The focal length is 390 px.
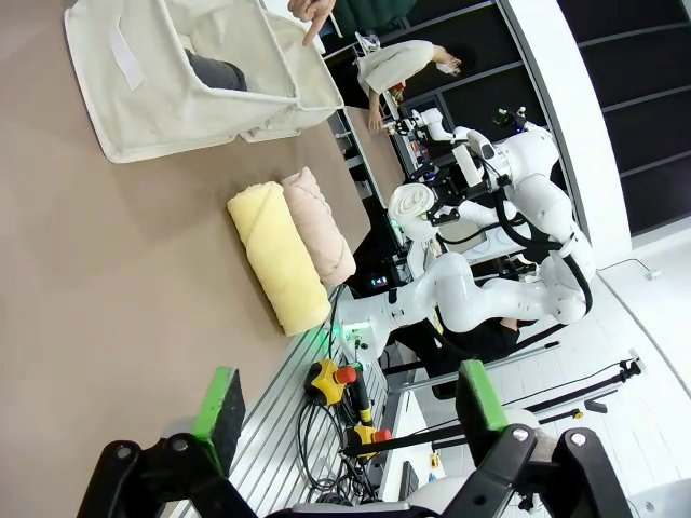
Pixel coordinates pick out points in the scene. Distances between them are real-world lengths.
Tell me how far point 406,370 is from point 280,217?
213.1 centimetres

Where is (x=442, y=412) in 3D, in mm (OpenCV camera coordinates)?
(697, 1054, 2605)

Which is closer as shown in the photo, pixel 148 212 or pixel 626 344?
pixel 148 212

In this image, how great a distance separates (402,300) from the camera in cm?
104.5

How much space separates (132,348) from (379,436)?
2.436ft

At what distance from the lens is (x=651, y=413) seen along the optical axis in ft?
6.124

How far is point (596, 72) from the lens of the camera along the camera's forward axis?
337.7 cm

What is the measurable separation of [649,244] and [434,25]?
3.565 m

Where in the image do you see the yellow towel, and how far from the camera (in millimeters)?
(279, 256), 519 millimeters

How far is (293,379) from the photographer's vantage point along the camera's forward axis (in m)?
0.807

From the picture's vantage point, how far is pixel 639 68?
318.2cm

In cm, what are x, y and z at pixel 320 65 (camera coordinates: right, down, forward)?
(-5.4, -44.1, 78.6)

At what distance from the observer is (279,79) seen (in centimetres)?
54.3

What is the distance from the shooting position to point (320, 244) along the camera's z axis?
0.678 meters

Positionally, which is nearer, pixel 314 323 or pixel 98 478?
pixel 98 478

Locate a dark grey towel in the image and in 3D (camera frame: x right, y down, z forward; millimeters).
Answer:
(211,72), at (-170, -245, 439)

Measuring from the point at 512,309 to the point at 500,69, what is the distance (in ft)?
12.526

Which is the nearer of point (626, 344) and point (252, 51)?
point (252, 51)

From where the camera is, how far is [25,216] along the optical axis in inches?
9.54
